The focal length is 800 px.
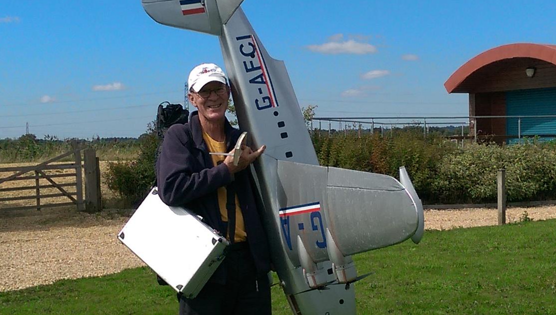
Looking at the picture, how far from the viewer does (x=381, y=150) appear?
799 inches

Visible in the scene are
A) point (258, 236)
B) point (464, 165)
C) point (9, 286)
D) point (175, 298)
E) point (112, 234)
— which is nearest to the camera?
point (258, 236)

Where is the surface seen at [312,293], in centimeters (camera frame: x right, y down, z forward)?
(21, 80, 464)

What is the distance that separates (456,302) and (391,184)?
383 centimetres

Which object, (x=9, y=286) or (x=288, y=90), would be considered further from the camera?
(x=9, y=286)

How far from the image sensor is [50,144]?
3688 centimetres

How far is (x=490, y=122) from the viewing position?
29699 mm

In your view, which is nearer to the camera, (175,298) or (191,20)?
(191,20)

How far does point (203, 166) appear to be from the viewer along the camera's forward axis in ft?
14.0

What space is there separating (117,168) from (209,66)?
16528mm

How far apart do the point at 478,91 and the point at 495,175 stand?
11217mm

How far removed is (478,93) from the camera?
99.7ft

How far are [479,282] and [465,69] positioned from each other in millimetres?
21469

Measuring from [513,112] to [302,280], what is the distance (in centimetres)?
2622

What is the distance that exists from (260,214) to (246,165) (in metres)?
0.48

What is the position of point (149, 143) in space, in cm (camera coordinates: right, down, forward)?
(-318, -33, 2006)

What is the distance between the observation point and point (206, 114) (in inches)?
170

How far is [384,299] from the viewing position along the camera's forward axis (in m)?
8.31

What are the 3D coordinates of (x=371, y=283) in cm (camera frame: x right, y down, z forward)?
(111, 148, 933)

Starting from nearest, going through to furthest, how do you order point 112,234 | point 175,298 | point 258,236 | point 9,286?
1. point 258,236
2. point 175,298
3. point 9,286
4. point 112,234

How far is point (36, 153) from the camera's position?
119 ft

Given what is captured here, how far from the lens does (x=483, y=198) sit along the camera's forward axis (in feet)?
66.2

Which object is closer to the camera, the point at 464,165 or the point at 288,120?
the point at 288,120
